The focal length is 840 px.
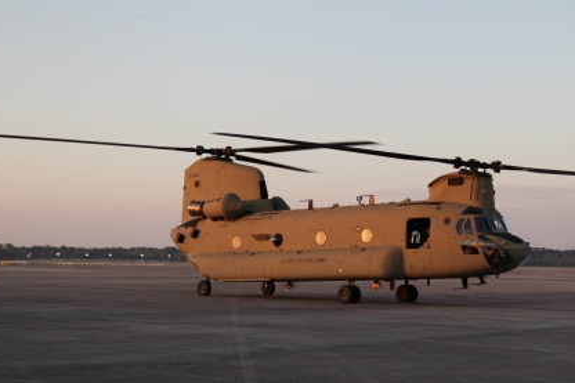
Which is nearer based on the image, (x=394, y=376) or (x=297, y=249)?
(x=394, y=376)

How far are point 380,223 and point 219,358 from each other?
48.5 ft

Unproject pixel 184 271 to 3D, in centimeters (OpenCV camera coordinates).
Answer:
(-905, 711, 7475)

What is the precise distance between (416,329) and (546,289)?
2248 cm

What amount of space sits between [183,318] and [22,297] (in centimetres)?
990

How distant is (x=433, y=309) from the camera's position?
23.9 metres

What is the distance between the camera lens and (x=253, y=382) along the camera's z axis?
1025cm

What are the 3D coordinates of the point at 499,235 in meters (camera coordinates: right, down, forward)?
(6.32, 1.31, 24.59)

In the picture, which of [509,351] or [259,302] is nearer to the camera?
[509,351]

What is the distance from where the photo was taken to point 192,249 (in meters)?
32.3

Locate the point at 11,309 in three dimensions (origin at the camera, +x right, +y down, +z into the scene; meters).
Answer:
(-7.25, 3.12, 22.66)

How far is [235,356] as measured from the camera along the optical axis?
12834 millimetres

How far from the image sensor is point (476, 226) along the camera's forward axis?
81.0 ft

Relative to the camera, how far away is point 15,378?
1059 cm

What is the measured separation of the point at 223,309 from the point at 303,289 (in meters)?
14.1

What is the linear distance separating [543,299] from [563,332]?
13107 mm

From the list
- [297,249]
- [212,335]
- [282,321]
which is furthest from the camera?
[297,249]

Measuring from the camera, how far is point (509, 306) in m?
25.0

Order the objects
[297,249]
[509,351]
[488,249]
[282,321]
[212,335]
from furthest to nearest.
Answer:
[297,249] > [488,249] > [282,321] > [212,335] > [509,351]

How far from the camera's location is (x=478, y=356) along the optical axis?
12.8 metres

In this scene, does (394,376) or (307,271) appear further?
(307,271)

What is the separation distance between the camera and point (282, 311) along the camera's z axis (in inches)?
892

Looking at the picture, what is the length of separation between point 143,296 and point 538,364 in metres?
20.3
